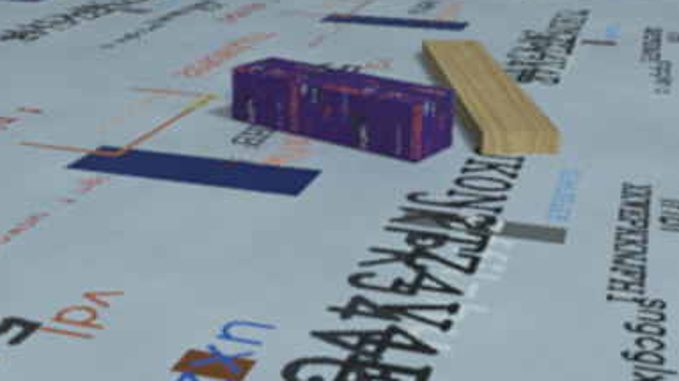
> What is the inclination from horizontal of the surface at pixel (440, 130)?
around 90 degrees
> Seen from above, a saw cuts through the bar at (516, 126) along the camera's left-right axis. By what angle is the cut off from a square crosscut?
around 4 degrees
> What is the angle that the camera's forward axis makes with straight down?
around 70 degrees
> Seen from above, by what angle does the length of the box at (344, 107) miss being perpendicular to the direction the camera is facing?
around 37 degrees
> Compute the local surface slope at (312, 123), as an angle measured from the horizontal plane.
around 90 degrees
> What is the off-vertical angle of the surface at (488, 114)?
around 90 degrees
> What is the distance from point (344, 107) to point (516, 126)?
around 6.6 cm
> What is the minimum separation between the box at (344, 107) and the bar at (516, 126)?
around 1.0 cm
